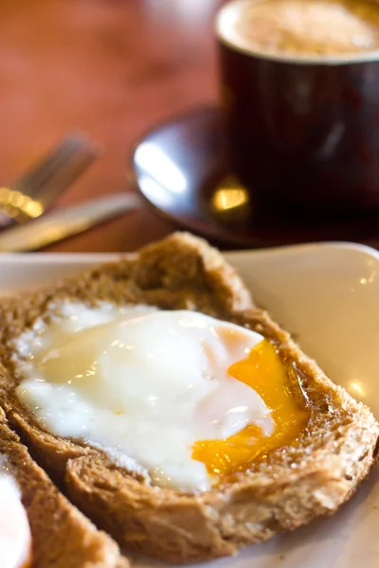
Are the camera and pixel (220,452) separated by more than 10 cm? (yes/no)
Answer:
yes
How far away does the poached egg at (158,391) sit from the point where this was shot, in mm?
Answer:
277 mm
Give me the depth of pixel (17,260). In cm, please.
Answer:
33.3 cm
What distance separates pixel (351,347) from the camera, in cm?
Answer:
29.5 cm
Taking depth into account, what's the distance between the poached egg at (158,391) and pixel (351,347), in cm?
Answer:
6.0 cm
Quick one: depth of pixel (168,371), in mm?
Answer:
281 mm
